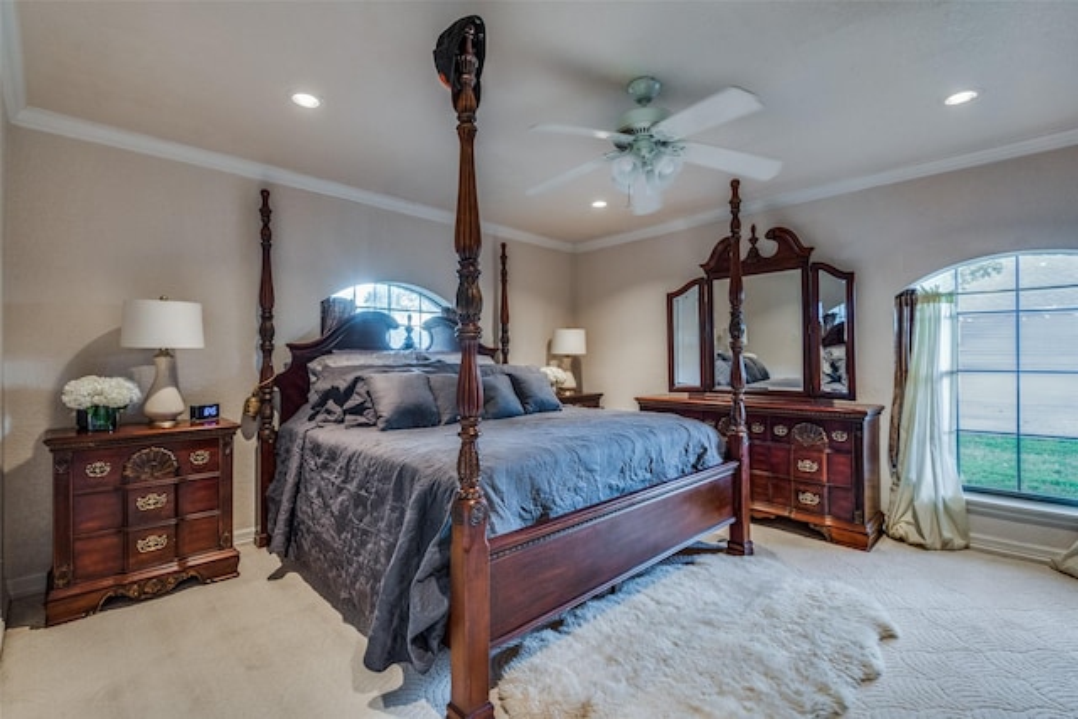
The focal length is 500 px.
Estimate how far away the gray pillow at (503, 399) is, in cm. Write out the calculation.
Edges: (502, 373), (502, 418)
Real size ≈ 30.5 cm
Size in pixels = 418 - 373 = 45 px
Distance = focal length * real size / size in pixels = 500 * 30.5 / 45 = 338.9 cm
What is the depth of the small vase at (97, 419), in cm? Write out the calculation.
Edges: (75, 411), (125, 408)
Real size ≈ 25.5 cm
Size in pixels = sqrt((125 - 75)^2 + (411 - 408)^2) = 50 px
Distance = focal length * real size / size in pixels = 500 * 25.5 / 50 = 255.0 cm
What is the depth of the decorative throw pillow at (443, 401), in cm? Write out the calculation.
Edges: (442, 373), (444, 425)
Real size ≈ 33.8 cm
Size in pixels = sqrt((444 - 442)^2 + (425 - 373)^2) = 52 px
Distance = focal length * real size / size in pixels = 500 * 33.8 / 52 = 325.0 cm
